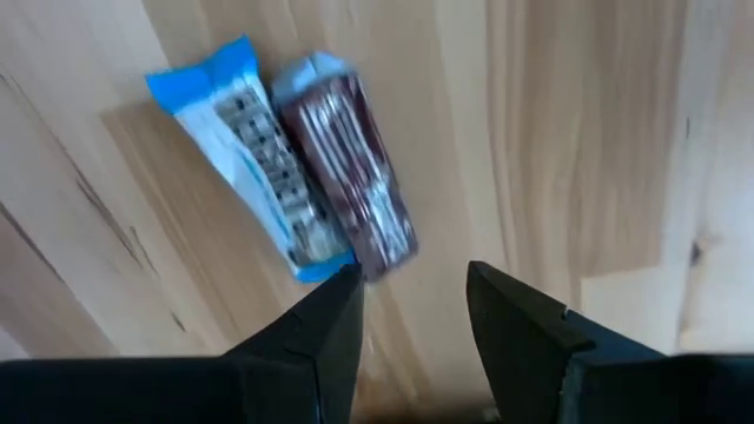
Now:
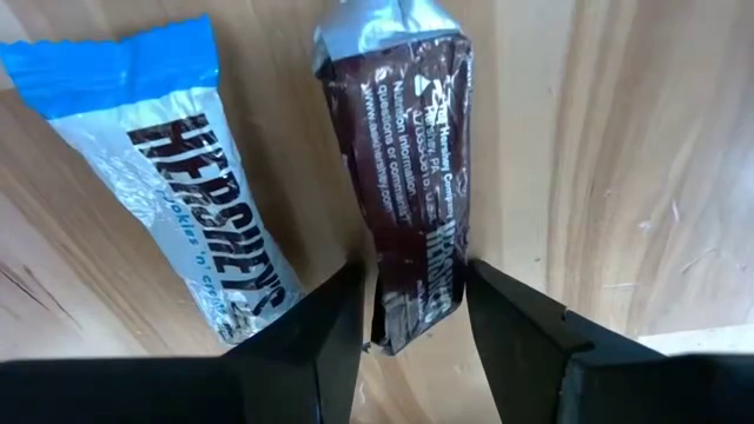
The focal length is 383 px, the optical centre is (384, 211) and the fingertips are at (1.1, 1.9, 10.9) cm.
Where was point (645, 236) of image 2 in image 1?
[565, 188]
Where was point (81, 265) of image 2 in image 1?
[172, 228]
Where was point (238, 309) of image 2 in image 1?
[299, 229]
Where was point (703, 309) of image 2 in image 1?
[623, 248]
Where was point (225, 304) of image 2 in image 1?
[288, 229]
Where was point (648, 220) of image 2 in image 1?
[564, 178]
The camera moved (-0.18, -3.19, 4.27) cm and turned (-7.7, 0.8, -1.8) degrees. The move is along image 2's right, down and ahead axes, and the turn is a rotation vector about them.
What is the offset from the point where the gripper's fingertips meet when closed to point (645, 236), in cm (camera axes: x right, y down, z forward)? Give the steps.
In image 1: (565, 188)
Lens distortion: small
Corrected for the turn = (565, 188) rotated by (7.7, -0.8, 1.8) degrees = (563, 142)
Parallax in y = 142 − 236 = -94 px
Pixels from centre = 142 − 211 = -69 px
Depth = (focal length × move down − pixels from centre × move ahead) / parallax = (383 × (-3.19) − (-69) × 4.27) / (-94) = (-1221.77 − (-294.63)) / (-94) = -927.14 / (-94) = 9.9 cm
Right of the camera = (x − centre x) × depth / focal length = (645 − 384) × 9.9 / 383 = 6.7 cm
Down from the camera = (y − centre y) × depth / focal length = (236 − 211) × 9.9 / 383 = 0.6 cm
Offset = (right, down, depth) − fingertips = (6.7, 0.6, 9.9) − (1.1, 1.9, 10.9) = (5.6, -1.3, -1.0) cm
If I closed now, would that point be between the fingertips? no
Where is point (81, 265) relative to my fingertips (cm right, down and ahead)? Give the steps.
In image 1: (172, 228)
Lens distortion: small
Corrected for the turn = (172, 228) rotated by (7.7, -0.8, 1.8) degrees = (164, 170)
Parallax in y = 170 − 265 = -95 px
Pixels from centre = 170 − 211 = -41 px
Depth = (focal length × move down − pixels from centre × move ahead) / parallax = (383 × (-3.19) − (-41) × 4.27) / (-95) = (-1221.77 − (-175.07)) / (-95) = -1046.7 / (-95) = 11.0 cm
Right of the camera ≈ -8.9 cm
Down from the camera ≈ 1.5 cm
Offset = (right, down, depth) − fingertips = (-8.9, 1.5, 11.0) − (1.1, 1.9, 10.9) = (-10.0, -0.4, 0.1) cm
If I closed now, would that point be between the fingertips? no
